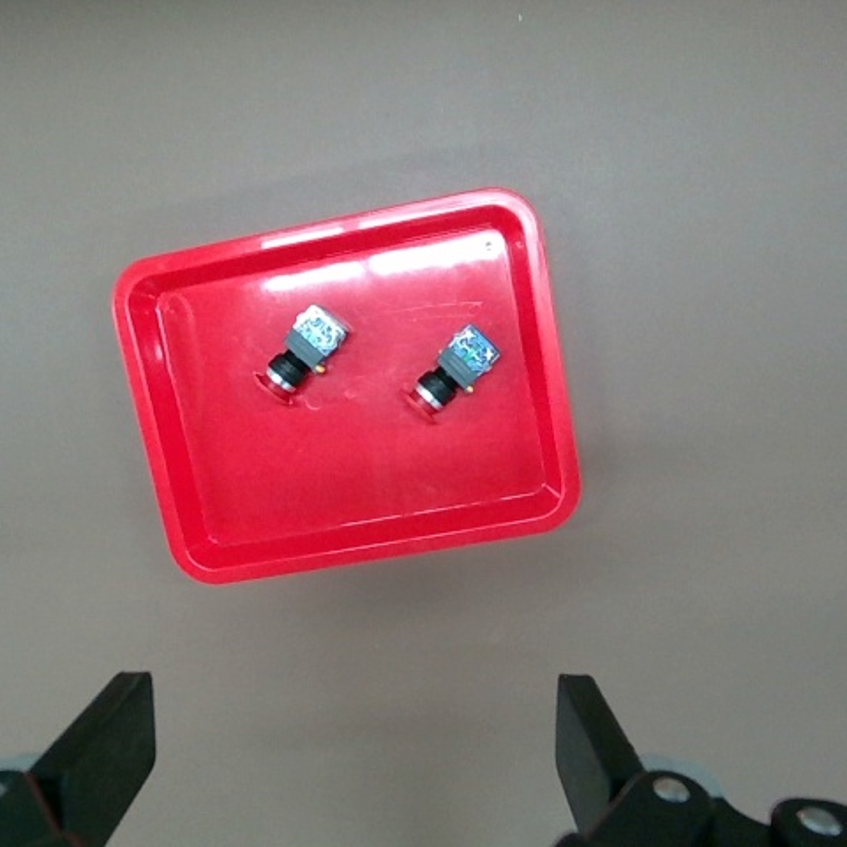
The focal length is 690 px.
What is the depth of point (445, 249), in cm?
52.9
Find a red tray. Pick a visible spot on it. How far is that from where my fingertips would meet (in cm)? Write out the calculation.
Where the fingertips would meet: pixel (357, 689), depth ≈ 16.4 cm
Red tray: pixel (337, 477), depth ≈ 56.1 cm
Forward = object depth − fingertip depth = 56.1 − 16.4 = 39.7 cm
Right of the fingertips ≈ -4.1 cm
Down from the fingertips ≈ -2.4 cm
Distance = √(forward² + right² + down²) = √(39.7² + (-4.1)² + (-2.4)²) = 40.0 cm
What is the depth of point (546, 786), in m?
0.592
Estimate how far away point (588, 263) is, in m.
0.526
